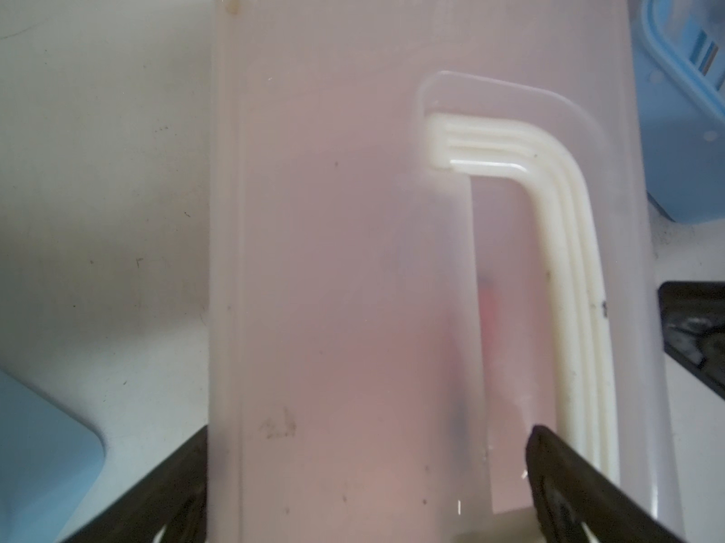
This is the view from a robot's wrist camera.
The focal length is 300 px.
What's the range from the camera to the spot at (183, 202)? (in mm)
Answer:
214
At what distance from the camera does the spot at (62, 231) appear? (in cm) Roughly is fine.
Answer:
21
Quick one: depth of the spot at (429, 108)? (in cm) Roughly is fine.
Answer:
9
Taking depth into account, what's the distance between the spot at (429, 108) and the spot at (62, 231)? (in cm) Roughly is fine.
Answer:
24
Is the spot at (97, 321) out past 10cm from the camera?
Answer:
Yes.
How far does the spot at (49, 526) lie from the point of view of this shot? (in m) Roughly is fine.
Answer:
0.19
